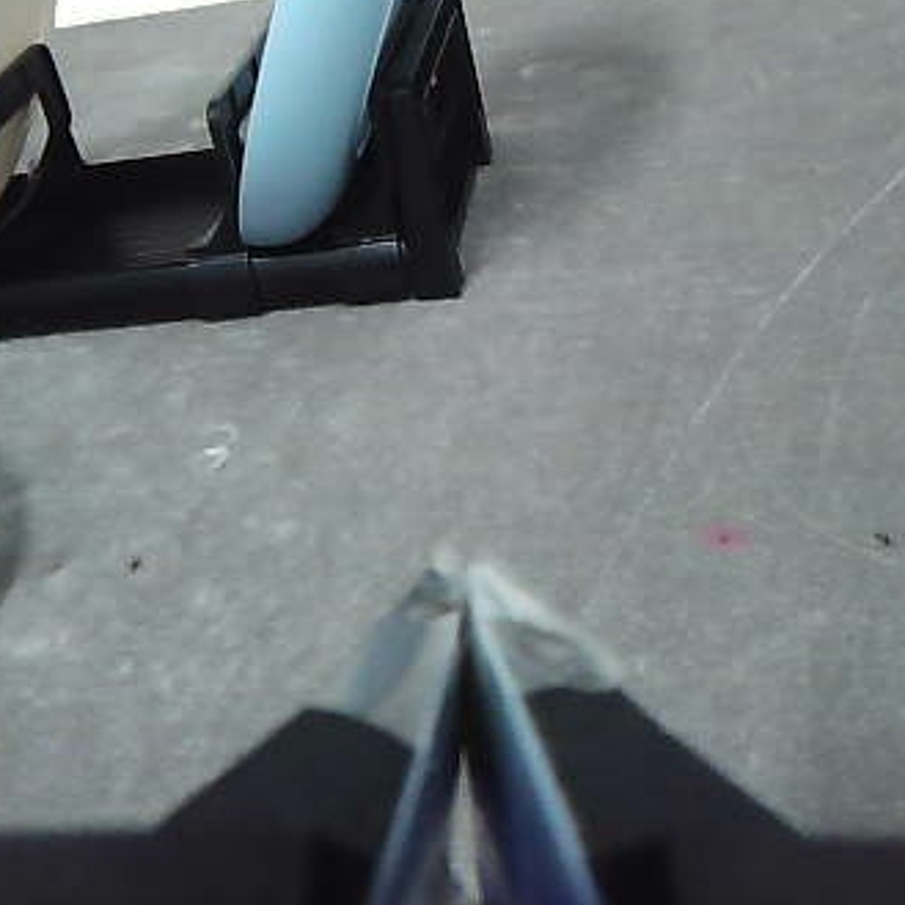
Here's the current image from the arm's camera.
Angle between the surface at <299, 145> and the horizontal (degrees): 73
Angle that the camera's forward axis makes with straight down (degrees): 53
